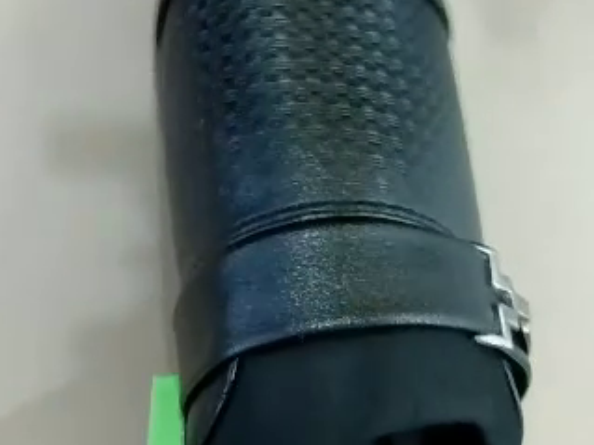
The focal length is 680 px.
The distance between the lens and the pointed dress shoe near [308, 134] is 13 cm.
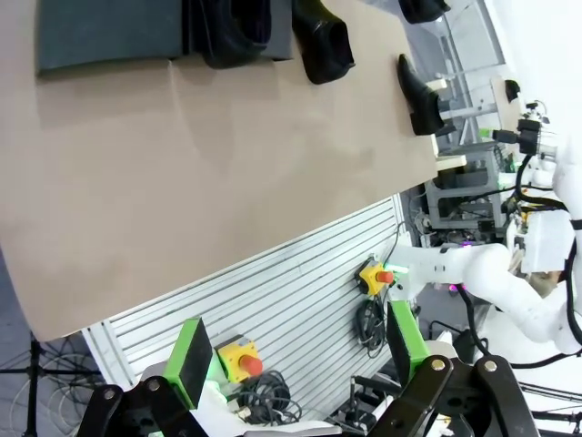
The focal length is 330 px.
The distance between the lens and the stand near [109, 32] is 34 cm.
